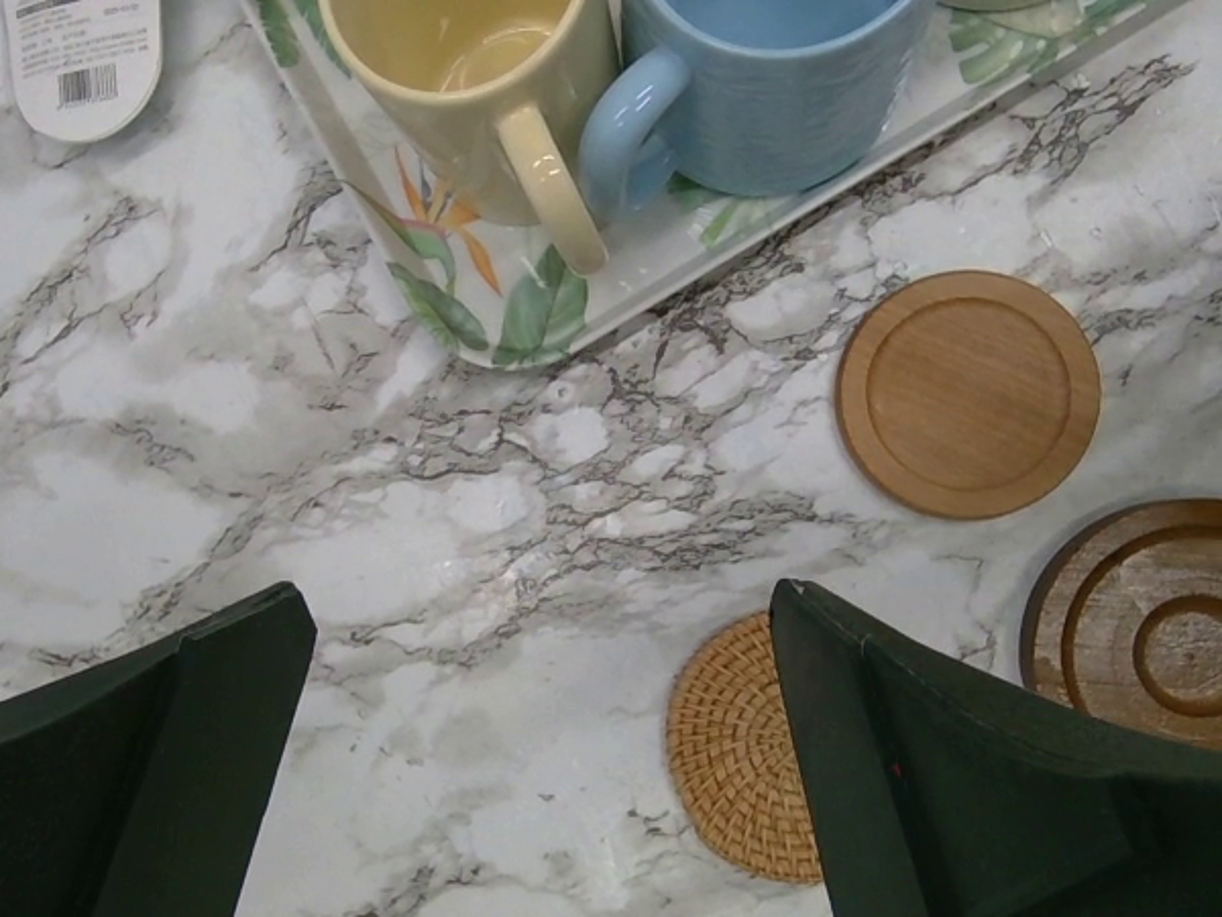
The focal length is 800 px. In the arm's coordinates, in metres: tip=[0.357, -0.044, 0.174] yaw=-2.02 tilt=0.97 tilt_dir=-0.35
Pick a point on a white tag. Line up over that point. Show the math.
White tag: pixel (82, 62)
Spot straight below the gripper: (617, 585)
Gap right in the image ≈ -0.216 m
Gap up in the image ≈ 0.216 m
Image right, in the arm's axes = (cos(yaw), sin(yaw)) = (cos(-2.02), sin(-2.02)) = (-0.434, -0.901)
Image up, in the arm's axes = (-sin(yaw), cos(yaw)) = (0.901, -0.434)
Move = gap right · image right + gap up · image up = -0.216 · (-0.434, -0.901) + 0.216 · (0.901, -0.434) = (0.288, 0.101) m
New position = tip + move = (0.357, -0.044) + (0.288, 0.101) = (0.645, 0.057) m
Length of the move = √(0.288² + 0.101²) = 0.305 m
Lined up already (within 0.02 m)? 0.305 ≥ 0.02, so no
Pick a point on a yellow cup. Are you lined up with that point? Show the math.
Yellow cup: pixel (467, 92)
Spot straight below the gripper: (617, 585)
Gap right in the image ≈ -0.029 m
Gap up in the image ≈ 0.137 m
Image right, in the arm's axes = (cos(yaw), sin(yaw)) = (cos(-2.02), sin(-2.02)) = (-0.434, -0.901)
Image up, in the arm's axes = (-sin(yaw), cos(yaw)) = (0.901, -0.434)
Move = gap right · image right + gap up · image up = -0.029 · (-0.434, -0.901) + 0.137 · (0.901, -0.434) = (0.136, -0.033) m
New position = tip + move = (0.357, -0.044) + (0.136, -0.033) = (0.493, -0.077) m
Length of the move = √(0.136² + (-0.033)²) = 0.140 m
Lined up (within 0.02 m)? 0.140 ≥ 0.02, so no
